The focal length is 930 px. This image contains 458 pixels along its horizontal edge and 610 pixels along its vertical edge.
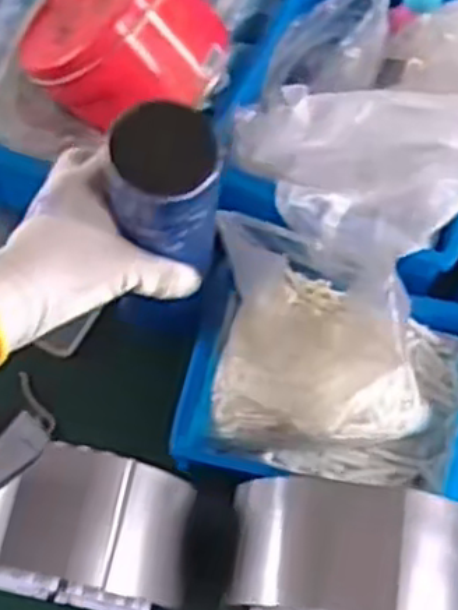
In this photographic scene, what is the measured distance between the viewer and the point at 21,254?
19.57 inches

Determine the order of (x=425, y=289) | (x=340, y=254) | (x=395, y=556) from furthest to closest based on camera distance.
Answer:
(x=425, y=289) > (x=340, y=254) > (x=395, y=556)

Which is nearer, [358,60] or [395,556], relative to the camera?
[395,556]

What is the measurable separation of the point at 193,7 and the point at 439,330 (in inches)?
11.65

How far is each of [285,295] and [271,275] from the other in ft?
0.054

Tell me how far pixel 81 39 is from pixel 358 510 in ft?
1.232

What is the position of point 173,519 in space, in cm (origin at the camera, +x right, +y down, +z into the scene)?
(-3.3, 12.8, 55.7)

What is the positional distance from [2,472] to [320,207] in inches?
11.23

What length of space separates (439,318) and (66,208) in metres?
0.289

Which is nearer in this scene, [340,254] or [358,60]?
[340,254]

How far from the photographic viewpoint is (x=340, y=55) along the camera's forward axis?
723 mm

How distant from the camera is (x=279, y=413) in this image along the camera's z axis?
23.15 inches

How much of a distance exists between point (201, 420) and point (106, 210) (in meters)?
0.175

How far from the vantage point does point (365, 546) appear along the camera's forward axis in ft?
1.673

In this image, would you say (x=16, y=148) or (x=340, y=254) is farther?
(x=16, y=148)

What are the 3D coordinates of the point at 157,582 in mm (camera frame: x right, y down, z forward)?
(-43, 165, 554)

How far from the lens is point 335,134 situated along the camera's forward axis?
568 mm

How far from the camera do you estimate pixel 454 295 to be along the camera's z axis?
69.6 centimetres

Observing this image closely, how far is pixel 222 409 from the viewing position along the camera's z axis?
2.028 ft

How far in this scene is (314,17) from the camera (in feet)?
2.431

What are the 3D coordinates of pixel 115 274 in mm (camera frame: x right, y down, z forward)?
(-64, -17, 518)

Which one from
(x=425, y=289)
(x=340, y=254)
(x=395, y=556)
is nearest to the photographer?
(x=395, y=556)

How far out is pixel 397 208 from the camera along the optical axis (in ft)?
2.028
